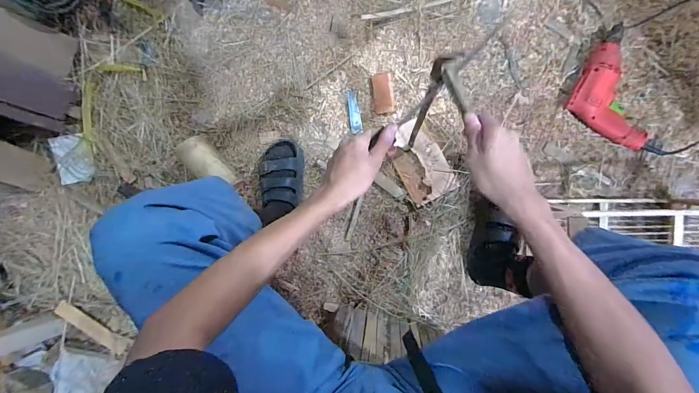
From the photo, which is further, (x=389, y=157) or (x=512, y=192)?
(x=389, y=157)

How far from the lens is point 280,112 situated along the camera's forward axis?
0.85m

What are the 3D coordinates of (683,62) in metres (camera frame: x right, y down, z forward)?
(0.728, -0.292, 0.716)

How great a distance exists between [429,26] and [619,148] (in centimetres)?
51.3

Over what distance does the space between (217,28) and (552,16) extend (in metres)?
0.82

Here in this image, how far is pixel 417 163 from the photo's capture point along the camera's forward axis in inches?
31.46

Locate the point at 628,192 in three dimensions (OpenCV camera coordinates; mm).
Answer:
(636, -10, 749)

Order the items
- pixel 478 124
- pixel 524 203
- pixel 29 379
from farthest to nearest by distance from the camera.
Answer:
pixel 29 379 > pixel 478 124 > pixel 524 203

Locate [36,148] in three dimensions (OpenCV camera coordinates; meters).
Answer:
(-0.890, -0.135, 0.935)

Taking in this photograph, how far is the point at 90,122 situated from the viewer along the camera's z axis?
91.5 cm

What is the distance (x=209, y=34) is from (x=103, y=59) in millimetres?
305

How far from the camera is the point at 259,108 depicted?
854mm

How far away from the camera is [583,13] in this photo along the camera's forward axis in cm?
75.1

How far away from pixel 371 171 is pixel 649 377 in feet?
1.13

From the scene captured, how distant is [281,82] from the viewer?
0.85 metres

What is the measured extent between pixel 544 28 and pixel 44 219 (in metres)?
1.44

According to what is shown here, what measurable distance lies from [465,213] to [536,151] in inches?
8.72

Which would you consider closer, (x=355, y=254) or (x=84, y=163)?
(x=355, y=254)

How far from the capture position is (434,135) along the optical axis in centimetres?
80.4

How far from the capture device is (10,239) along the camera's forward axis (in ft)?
3.08

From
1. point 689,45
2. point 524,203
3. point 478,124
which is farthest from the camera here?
point 689,45

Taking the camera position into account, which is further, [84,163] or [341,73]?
[84,163]

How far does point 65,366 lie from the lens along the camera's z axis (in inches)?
36.05
